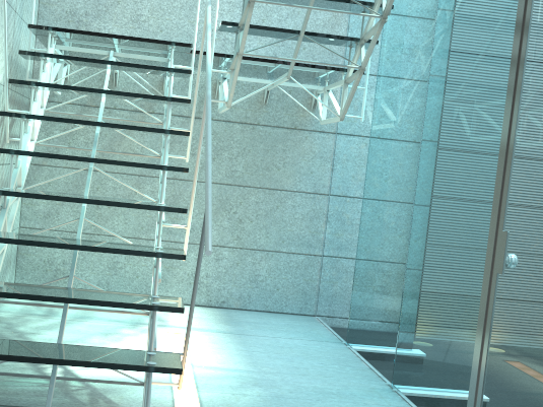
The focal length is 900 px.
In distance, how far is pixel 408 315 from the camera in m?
3.95

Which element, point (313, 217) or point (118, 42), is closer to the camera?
point (118, 42)

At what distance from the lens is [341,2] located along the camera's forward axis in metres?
4.51

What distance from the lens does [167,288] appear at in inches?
228

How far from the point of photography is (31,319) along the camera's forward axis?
188 inches

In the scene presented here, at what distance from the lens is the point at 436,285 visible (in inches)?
143

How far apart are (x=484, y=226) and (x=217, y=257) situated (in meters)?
2.87

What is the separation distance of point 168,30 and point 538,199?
11.3ft

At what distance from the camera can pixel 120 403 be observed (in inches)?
131

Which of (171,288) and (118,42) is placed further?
(171,288)

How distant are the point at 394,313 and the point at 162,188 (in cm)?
124

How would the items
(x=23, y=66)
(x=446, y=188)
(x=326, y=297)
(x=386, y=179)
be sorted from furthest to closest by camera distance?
1. (x=326, y=297)
2. (x=23, y=66)
3. (x=386, y=179)
4. (x=446, y=188)

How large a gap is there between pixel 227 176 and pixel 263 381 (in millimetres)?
2125

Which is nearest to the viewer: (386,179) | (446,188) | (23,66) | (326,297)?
(446,188)

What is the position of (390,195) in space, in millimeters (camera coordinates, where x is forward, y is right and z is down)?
(4450, 583, -39)

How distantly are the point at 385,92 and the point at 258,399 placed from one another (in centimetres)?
190

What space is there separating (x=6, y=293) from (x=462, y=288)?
5.37 ft

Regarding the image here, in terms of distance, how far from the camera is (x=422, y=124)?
4050 millimetres

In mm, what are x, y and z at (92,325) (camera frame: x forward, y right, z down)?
(4795, -962, 656)

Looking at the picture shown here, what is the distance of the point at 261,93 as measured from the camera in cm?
582

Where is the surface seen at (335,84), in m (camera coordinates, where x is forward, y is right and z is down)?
(5.21, 0.37, -0.68)

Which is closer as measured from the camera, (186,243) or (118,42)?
(186,243)

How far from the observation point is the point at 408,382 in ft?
12.6
